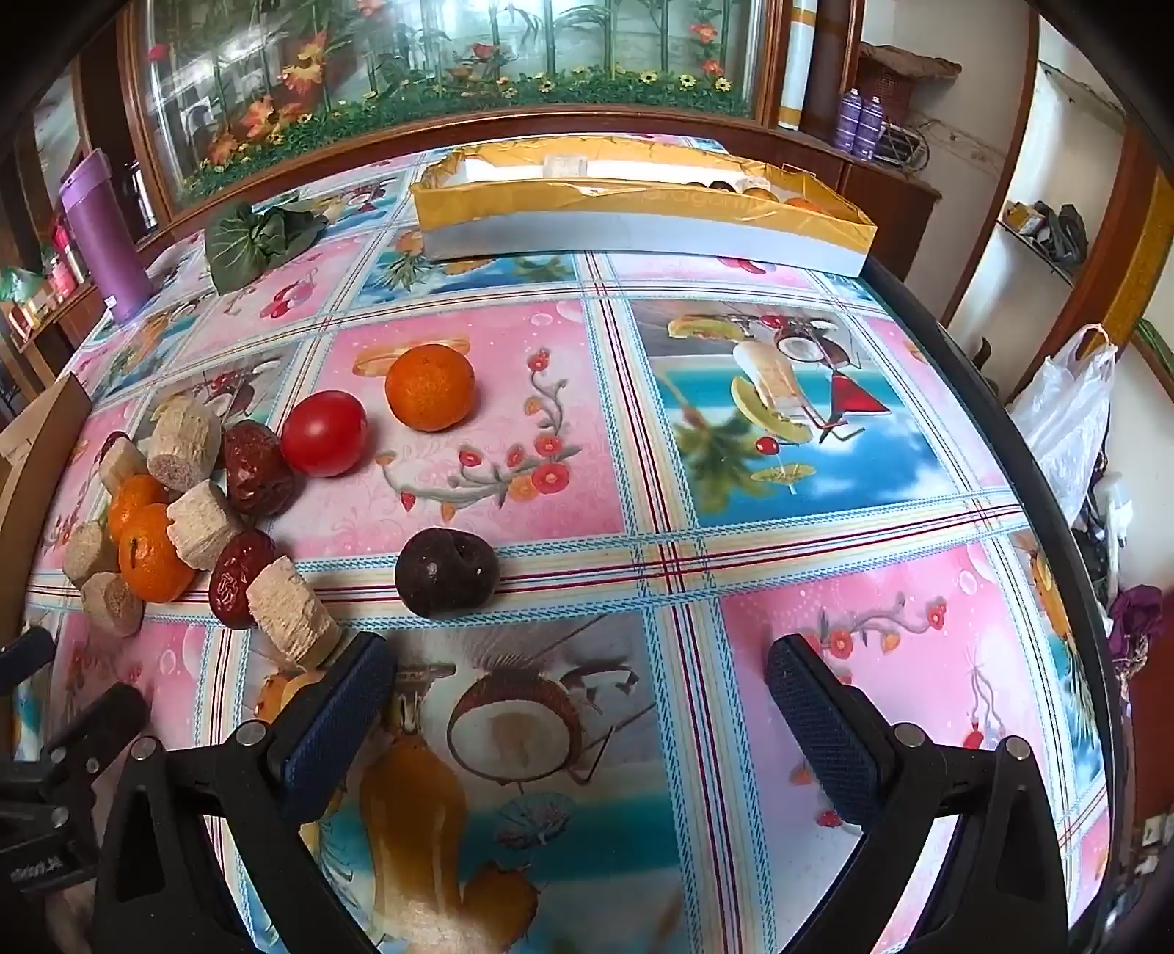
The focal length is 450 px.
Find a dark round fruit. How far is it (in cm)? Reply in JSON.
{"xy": [446, 571], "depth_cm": 10.6}
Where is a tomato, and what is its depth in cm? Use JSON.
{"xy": [323, 432], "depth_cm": 12.9}
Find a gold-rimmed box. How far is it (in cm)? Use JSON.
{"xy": [548, 194], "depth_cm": 19.4}
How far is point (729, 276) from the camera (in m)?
0.224
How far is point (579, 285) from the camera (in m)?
0.210
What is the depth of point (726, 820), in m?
0.087
